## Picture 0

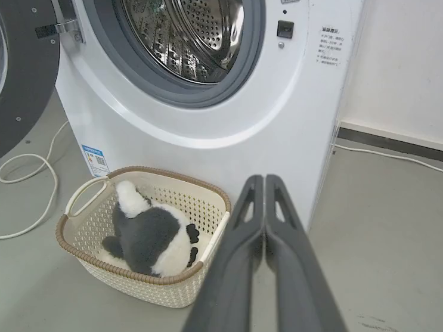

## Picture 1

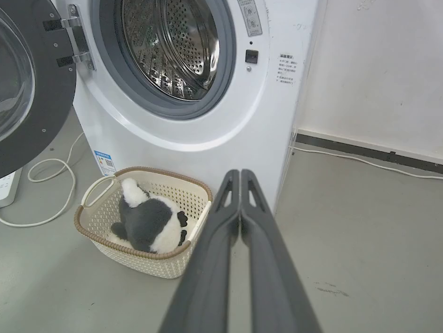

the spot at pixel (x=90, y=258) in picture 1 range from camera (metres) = 0.626
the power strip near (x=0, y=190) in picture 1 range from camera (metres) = 0.787
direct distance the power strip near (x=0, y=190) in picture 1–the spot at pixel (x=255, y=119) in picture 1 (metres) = 0.891
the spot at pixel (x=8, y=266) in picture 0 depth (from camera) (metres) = 0.682
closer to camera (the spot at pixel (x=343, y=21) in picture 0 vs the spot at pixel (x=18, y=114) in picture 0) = spot at pixel (x=343, y=21) in picture 0
